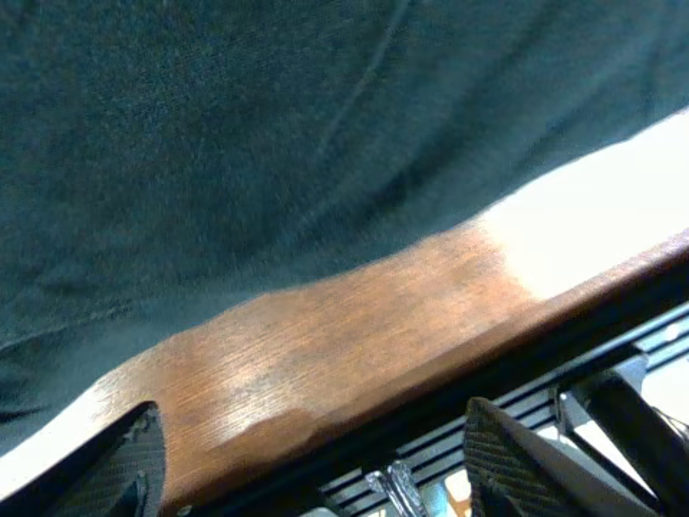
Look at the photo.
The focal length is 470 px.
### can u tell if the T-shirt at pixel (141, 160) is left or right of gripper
left

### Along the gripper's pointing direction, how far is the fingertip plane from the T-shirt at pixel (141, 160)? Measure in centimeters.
4.9 cm

